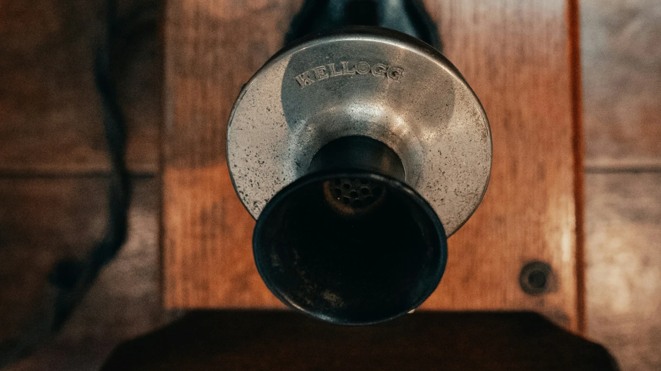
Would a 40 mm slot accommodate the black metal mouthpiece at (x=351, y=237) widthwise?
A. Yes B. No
B

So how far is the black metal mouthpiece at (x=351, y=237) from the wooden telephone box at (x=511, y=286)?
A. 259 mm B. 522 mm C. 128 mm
C

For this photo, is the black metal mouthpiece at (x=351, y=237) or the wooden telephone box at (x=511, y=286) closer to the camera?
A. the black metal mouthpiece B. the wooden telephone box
A

